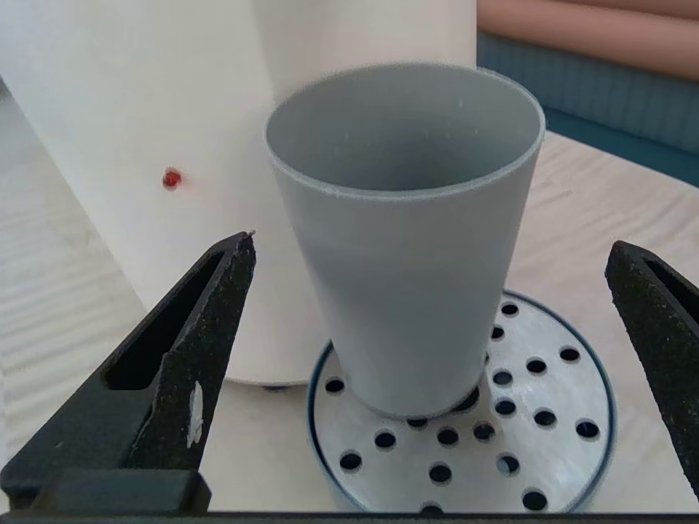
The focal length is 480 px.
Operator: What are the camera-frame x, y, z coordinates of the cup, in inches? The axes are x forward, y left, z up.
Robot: (6.6, -0.3, 1.8)
